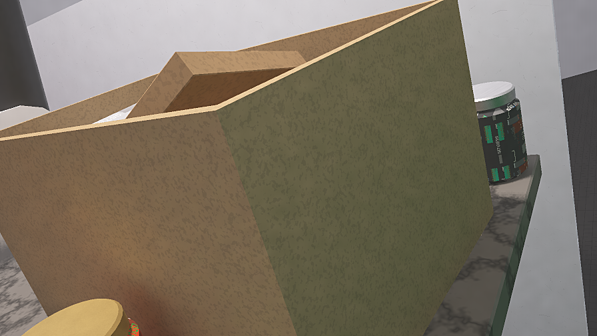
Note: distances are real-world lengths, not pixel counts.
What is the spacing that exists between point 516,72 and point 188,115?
26.81 inches

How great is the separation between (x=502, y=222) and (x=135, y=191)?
0.351 m

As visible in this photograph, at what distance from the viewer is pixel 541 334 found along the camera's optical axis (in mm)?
930

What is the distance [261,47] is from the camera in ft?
1.808

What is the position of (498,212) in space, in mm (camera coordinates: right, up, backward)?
(205, -45, -476)

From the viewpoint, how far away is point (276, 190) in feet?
0.745

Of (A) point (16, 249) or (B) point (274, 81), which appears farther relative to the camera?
(A) point (16, 249)

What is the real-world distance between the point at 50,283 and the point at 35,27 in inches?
45.46

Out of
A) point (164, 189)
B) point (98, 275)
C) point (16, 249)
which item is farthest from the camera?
point (16, 249)

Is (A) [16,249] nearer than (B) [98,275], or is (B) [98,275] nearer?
(B) [98,275]

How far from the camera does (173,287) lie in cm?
29.9

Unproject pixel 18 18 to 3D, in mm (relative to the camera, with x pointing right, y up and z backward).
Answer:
(-371, 198, -614)

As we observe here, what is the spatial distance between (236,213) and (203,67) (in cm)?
14.3

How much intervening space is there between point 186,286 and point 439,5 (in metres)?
0.291

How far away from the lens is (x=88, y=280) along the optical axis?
38.9cm

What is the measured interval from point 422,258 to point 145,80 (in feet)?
1.420

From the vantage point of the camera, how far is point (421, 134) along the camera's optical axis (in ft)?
1.150

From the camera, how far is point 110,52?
122.8 cm

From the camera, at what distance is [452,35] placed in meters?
0.399

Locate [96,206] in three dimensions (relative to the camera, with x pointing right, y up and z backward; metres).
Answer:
(-0.136, -0.026, -0.314)

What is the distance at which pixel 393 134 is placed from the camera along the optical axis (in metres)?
0.318

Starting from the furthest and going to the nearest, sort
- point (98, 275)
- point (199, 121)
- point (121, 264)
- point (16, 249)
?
point (16, 249) > point (98, 275) > point (121, 264) > point (199, 121)
